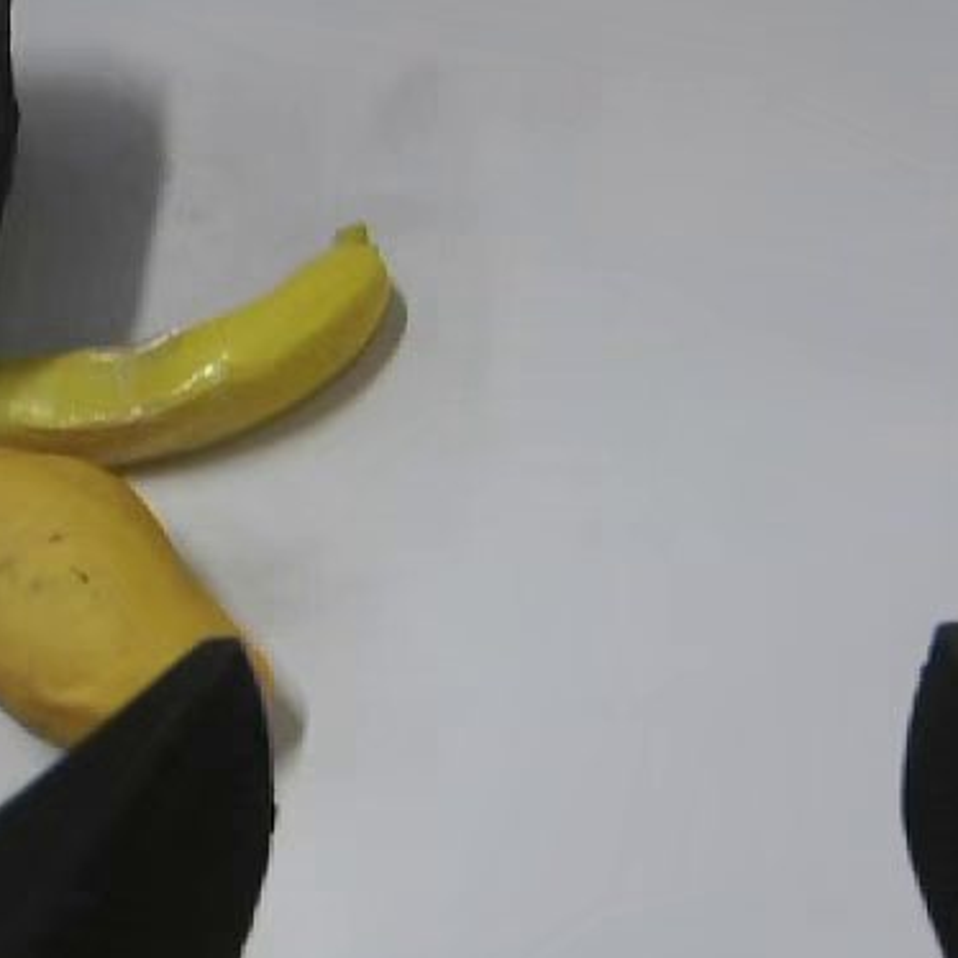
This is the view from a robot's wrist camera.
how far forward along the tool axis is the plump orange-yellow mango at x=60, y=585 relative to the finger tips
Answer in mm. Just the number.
184
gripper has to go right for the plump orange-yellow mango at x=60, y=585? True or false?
False.
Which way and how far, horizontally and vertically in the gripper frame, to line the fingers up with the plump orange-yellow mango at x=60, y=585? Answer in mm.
132 to the left / 84 down
